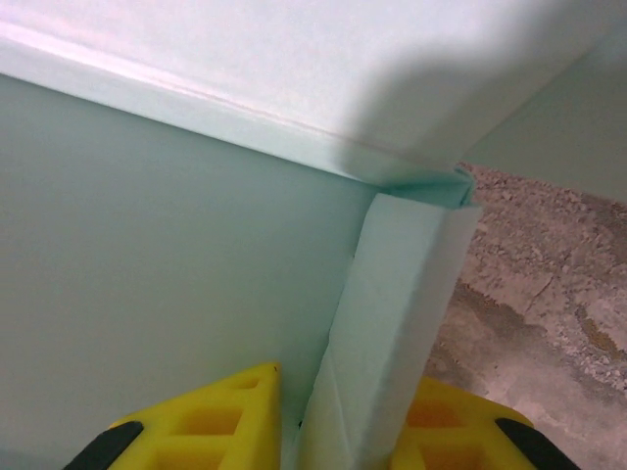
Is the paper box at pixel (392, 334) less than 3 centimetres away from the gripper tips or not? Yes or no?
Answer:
no
